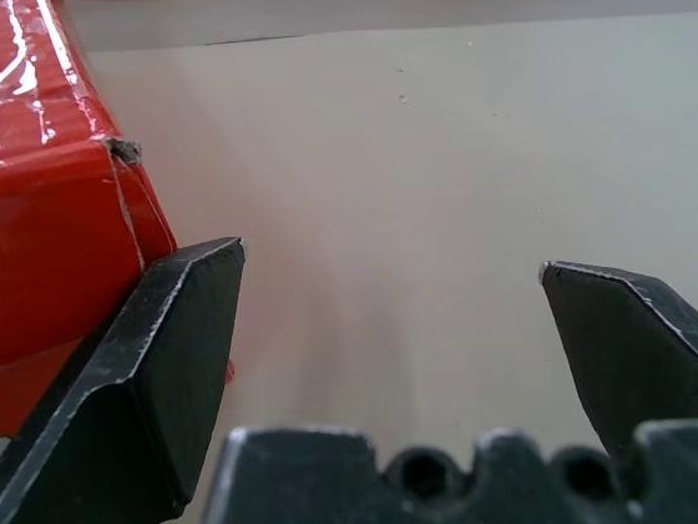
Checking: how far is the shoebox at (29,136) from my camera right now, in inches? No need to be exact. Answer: Around 3 inches.
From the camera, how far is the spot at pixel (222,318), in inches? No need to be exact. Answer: That's 3 inches.
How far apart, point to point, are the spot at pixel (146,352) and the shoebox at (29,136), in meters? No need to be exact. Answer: 0.04 meters
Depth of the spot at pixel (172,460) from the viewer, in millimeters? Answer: The spot at pixel (172,460) sits about 64 millimeters away.
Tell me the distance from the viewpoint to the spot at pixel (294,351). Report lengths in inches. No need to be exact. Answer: About 5 inches from the camera.
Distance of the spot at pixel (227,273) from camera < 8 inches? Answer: yes
